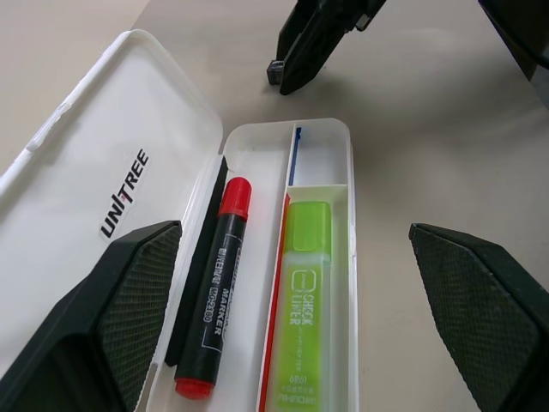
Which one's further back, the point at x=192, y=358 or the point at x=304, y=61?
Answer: From the camera's viewpoint, the farther of the point at x=192, y=358 and the point at x=304, y=61 is the point at x=304, y=61.
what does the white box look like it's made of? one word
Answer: Plastic
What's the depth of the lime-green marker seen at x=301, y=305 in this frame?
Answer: The range from the camera to the lime-green marker seen at x=301, y=305 is 15.9 cm.
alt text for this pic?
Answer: Open white pencil case holding markers and pens
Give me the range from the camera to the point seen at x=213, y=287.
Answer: Measured from the camera, the point seen at x=213, y=287 is 16.7 cm away.
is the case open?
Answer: Yes, its lid is flipped open to the left.
